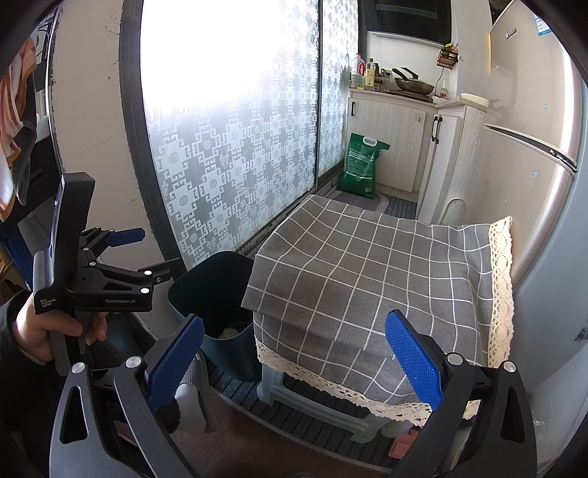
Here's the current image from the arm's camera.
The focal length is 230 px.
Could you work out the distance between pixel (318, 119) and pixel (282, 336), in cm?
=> 109.4 cm
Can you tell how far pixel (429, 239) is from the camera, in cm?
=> 31.6 cm
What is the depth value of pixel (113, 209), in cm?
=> 31.7 cm
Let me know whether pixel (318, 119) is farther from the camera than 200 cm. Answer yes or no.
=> no
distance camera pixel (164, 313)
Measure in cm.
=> 50.6 cm
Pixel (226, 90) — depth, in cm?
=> 49.1 cm
